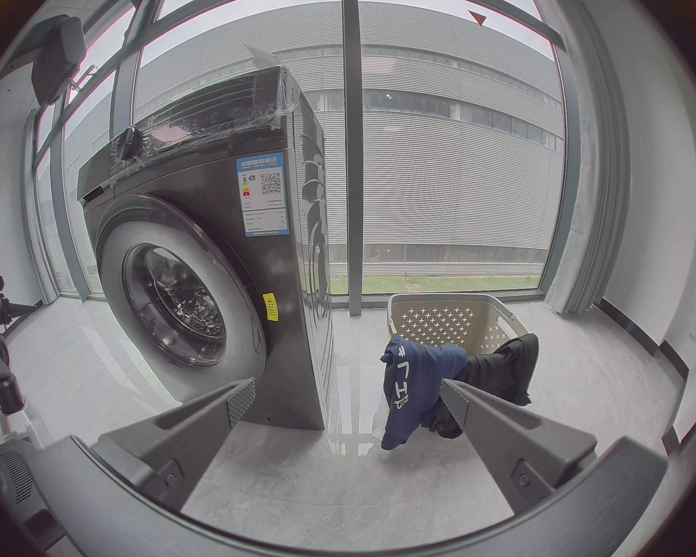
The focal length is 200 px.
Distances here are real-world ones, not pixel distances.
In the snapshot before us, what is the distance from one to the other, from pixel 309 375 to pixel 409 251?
0.915 meters

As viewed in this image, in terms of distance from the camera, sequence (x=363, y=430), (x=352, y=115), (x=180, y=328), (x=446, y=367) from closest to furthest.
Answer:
(x=446, y=367), (x=180, y=328), (x=363, y=430), (x=352, y=115)

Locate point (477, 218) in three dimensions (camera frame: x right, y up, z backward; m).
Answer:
(0.756, 0.351, -1.036)

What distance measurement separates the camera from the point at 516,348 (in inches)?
14.50

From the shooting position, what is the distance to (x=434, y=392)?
1.272ft

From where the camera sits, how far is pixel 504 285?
1230mm

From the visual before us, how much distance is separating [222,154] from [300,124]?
12.3 centimetres

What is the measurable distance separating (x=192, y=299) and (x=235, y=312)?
26.0cm

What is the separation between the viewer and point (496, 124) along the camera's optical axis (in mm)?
795

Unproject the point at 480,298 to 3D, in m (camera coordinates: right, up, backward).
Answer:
(0.441, -0.065, -0.600)

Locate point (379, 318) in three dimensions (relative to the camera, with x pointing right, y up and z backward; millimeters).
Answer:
(173, -219, -1091)

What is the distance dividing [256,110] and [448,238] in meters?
1.134

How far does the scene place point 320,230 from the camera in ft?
1.601

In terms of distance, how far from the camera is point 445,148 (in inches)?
34.61

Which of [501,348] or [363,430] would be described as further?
[363,430]

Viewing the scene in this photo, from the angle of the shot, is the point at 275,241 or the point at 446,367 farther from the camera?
the point at 446,367

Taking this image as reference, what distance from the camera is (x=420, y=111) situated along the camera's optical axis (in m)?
0.799

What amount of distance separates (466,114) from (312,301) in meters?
1.218

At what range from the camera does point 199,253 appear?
0.245 meters

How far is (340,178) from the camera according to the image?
900 mm

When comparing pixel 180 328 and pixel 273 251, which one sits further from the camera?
pixel 180 328

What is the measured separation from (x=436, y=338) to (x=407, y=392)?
34.9cm

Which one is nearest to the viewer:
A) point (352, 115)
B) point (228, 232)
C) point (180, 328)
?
point (228, 232)
